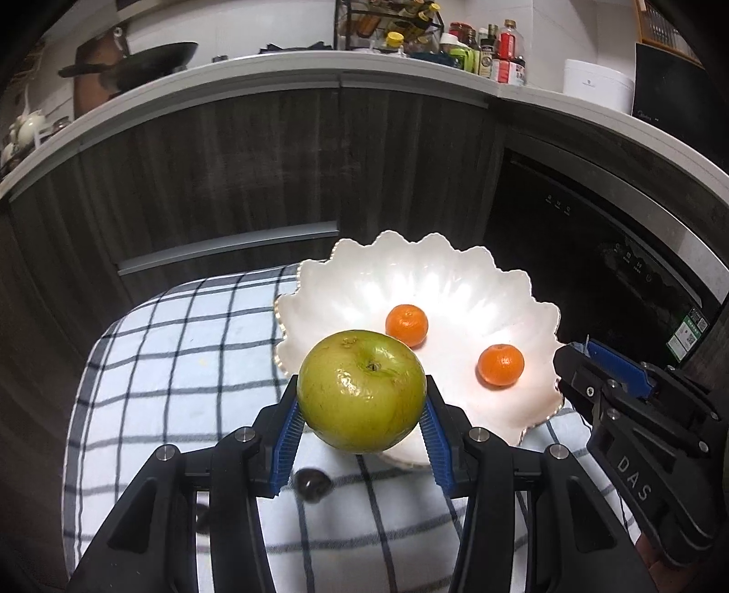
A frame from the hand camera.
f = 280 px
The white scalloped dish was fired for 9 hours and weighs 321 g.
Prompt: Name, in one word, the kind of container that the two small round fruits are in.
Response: Bowl

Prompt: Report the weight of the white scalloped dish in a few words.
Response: 321 g

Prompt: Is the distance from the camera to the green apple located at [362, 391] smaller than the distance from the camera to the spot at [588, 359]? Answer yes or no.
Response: yes

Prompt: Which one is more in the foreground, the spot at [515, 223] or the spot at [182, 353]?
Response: The spot at [182, 353], it seems.

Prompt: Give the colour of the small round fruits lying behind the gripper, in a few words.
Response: Bright orange

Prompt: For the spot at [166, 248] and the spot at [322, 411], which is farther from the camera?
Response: The spot at [166, 248], it's more distant.

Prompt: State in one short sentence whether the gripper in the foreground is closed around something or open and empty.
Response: The gripper is closed around a green apple.

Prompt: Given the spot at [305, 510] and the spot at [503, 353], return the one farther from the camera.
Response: The spot at [503, 353] is the more distant one.

